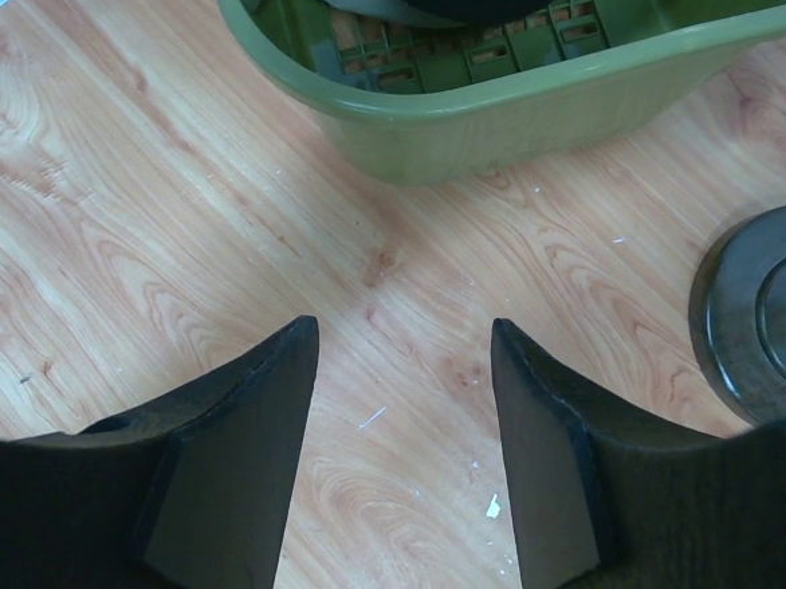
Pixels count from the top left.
Question: gripper pushed 100 mm where it points... still short of the bin at (433,106)? Answer yes or no.
Answer: no

Question: Q: lateral offset of the bin at (433,106) from the end effector's fingertips. [mm] A rough figure will do. Use signs: + is right.
Answer: +9

